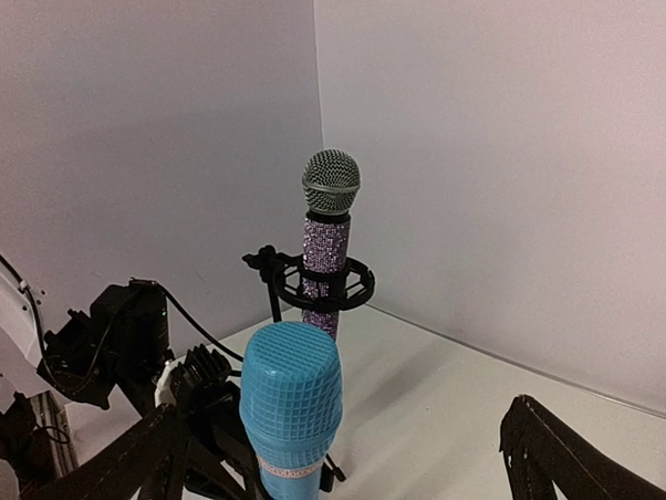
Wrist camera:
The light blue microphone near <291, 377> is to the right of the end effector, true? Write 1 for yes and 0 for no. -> 0
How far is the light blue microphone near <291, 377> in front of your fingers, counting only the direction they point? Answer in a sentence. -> The gripper's remaining advance to be level with the light blue microphone near <291, 377> is 1.2 in.
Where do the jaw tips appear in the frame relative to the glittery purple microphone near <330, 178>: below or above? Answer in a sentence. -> In the frame, the jaw tips are below the glittery purple microphone near <330, 178>.
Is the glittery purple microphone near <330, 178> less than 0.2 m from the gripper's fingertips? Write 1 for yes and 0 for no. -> 0
